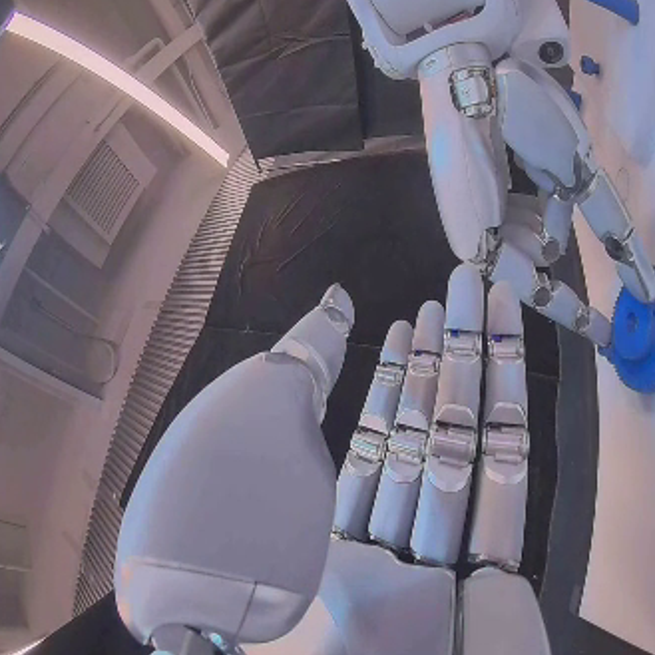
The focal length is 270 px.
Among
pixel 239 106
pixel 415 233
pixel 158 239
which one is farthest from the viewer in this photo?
pixel 158 239

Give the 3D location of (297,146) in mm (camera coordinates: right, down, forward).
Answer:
(-141, -743, 1285)

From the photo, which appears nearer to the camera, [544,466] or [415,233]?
[544,466]

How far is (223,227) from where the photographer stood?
58.11 inches

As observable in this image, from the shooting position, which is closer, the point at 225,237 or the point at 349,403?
the point at 349,403

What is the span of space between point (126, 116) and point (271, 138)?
1102 millimetres

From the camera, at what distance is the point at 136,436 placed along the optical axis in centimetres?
104.5

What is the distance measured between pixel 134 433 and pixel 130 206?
1.305 metres

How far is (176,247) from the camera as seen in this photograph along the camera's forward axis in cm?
165.8

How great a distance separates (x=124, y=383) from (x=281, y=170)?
4.330 feet

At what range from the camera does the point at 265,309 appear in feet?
3.342

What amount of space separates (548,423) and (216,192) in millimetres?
2130

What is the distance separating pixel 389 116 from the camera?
1040 millimetres

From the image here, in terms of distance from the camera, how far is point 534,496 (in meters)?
0.486

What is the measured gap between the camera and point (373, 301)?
84.2 cm

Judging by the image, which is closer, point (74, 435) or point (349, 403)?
point (349, 403)

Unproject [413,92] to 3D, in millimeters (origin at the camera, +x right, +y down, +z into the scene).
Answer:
(333, -742, 910)

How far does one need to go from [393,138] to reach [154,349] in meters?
1.466

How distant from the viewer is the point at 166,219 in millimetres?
1696

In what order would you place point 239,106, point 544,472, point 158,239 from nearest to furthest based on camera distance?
1. point 544,472
2. point 239,106
3. point 158,239

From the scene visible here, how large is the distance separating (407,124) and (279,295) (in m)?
0.791

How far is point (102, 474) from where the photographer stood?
1.048m

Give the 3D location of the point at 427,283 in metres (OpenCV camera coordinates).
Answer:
(0.299, -0.112, 0.792)
